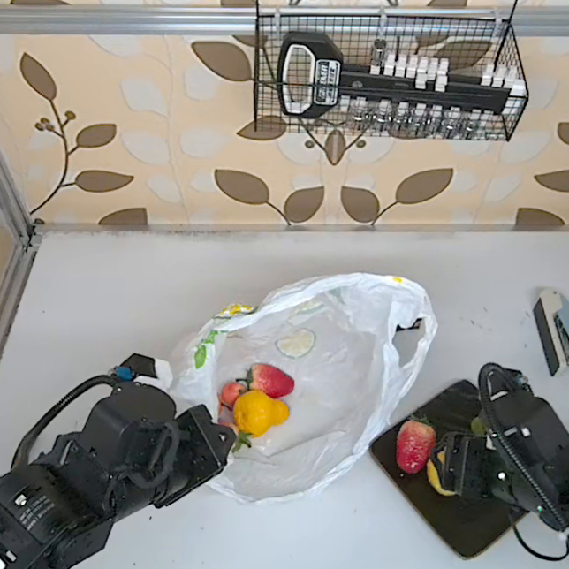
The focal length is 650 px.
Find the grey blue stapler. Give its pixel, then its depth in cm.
(558, 330), 104.4 cm
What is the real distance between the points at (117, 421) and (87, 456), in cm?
4.5
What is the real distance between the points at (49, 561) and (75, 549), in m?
0.022
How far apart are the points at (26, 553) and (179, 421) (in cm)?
19.4
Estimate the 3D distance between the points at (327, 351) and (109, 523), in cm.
56.0
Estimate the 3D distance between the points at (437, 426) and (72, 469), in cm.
53.9
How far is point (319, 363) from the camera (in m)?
1.022
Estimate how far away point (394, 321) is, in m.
0.753
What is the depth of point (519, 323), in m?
1.093
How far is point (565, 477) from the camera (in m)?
0.604
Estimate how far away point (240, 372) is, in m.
1.011
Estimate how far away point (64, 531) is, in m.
0.477
